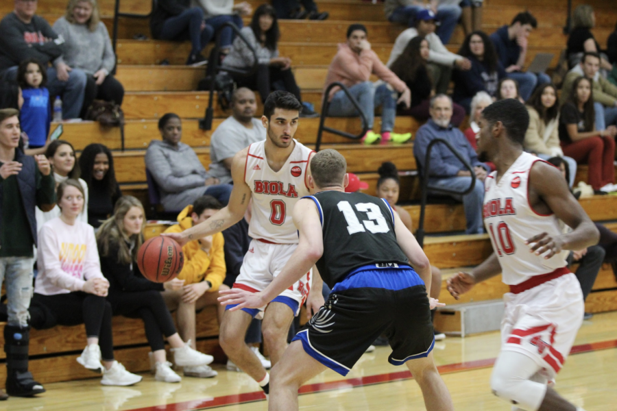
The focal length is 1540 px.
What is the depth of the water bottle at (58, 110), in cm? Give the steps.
Edges: (57, 96), (57, 122)
Real size: about 25.6 cm
Apparent size = 122 - 96 = 26 px
Distance = focal length * real size / apparent size = 1540 * 25.6 / 26 = 1516.3 cm
